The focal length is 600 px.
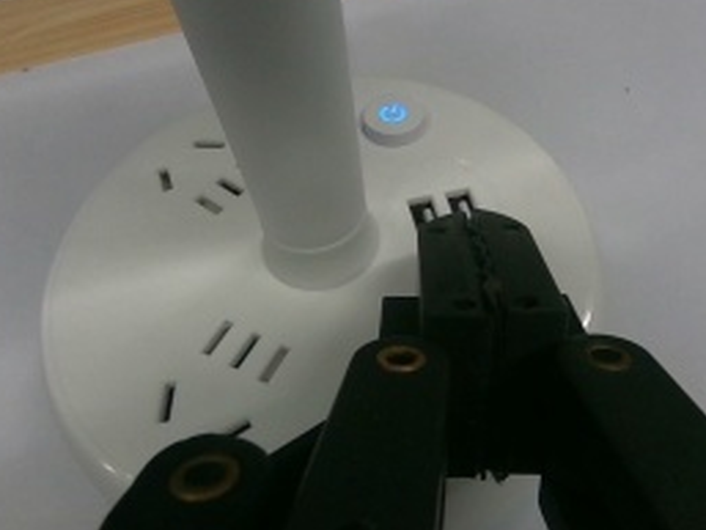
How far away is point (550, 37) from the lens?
0.687 feet

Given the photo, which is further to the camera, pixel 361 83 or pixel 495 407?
pixel 361 83

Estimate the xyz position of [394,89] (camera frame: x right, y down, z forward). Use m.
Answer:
(0.011, -0.046, 0.155)

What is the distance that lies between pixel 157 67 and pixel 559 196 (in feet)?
0.521

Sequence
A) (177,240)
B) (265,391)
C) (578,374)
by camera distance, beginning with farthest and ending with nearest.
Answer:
(177,240), (265,391), (578,374)

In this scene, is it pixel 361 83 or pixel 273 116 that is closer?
pixel 273 116

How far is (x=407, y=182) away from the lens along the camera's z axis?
0.447ft

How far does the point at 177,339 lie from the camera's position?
0.390ft

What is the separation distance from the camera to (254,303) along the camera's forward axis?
122mm

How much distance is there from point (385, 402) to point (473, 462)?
23mm

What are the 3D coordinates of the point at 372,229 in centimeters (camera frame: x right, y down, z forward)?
(0.4, -0.7, 12.4)

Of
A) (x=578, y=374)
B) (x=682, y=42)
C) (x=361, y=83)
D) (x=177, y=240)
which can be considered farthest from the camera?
(x=682, y=42)

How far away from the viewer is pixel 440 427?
0.197ft

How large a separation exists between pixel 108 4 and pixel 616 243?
0.258 m

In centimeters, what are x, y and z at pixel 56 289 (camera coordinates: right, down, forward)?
(-6.0, 0.5, 12.8)

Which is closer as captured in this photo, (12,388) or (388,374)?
(388,374)

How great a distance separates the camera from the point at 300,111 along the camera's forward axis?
0.088 meters

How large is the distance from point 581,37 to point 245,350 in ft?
0.558

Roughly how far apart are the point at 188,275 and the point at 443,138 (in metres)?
0.067

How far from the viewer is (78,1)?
294 millimetres

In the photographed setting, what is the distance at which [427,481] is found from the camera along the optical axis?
54 millimetres

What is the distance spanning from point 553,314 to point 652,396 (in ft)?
0.053

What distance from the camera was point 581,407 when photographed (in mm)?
63
